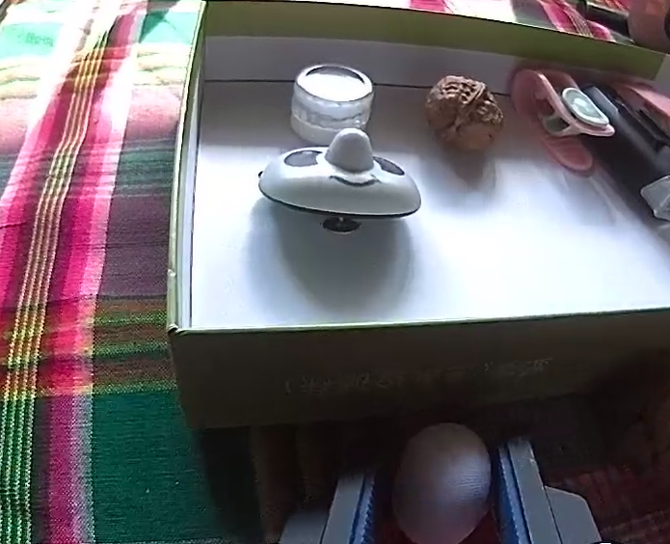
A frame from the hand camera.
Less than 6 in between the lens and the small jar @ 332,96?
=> No.
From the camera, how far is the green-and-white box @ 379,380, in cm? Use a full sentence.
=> In this image, the depth of the green-and-white box @ 379,380 is roughly 11.9 cm.
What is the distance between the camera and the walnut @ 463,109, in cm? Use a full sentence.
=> The depth of the walnut @ 463,109 is 18.9 cm.
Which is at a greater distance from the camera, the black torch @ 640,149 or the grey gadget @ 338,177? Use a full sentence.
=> Checking the black torch @ 640,149 against the grey gadget @ 338,177, the farther from the camera turns out to be the black torch.
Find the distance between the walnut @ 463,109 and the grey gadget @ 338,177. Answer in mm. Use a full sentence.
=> The actual distance between the walnut @ 463,109 and the grey gadget @ 338,177 is close to 62 mm.
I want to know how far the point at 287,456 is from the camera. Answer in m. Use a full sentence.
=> The distance between the lens and the point at 287,456 is 0.127 m.
